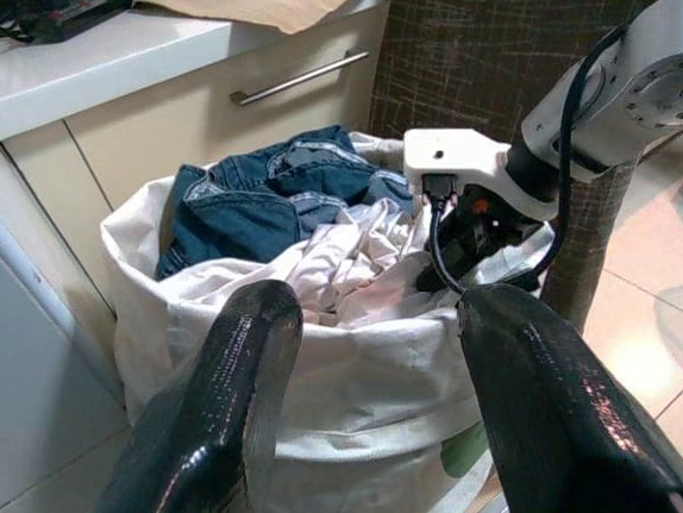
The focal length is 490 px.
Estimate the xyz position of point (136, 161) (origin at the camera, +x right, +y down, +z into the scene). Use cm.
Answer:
(-23.2, -10.8, 54.4)

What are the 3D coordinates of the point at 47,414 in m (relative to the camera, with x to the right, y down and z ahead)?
(-0.233, 0.125, 0.380)

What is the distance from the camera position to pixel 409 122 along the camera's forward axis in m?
0.66

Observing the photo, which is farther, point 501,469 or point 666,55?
point 666,55

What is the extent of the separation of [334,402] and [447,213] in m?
0.17

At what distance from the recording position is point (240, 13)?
557mm

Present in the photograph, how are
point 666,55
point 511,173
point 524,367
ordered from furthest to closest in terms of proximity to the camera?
point 511,173 → point 666,55 → point 524,367

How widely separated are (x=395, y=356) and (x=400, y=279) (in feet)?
0.42

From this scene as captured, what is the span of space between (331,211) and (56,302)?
0.810 ft

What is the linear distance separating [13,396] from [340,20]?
54.1 cm

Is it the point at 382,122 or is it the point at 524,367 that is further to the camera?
the point at 382,122

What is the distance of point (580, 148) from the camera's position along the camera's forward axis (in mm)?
293

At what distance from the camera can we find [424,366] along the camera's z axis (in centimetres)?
29.4

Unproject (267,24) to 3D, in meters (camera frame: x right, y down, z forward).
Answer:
(-0.082, -0.257, 0.533)

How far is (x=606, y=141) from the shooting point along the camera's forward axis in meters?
0.28

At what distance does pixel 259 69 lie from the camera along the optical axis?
22.95 inches

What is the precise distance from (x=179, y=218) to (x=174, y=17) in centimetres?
30.5

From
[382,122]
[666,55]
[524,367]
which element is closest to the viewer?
[524,367]

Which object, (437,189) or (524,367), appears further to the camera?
(437,189)

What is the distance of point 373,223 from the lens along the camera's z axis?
1.451 ft

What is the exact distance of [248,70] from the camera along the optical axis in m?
0.57

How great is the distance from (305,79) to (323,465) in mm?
471

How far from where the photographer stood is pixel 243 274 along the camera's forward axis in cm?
41.2
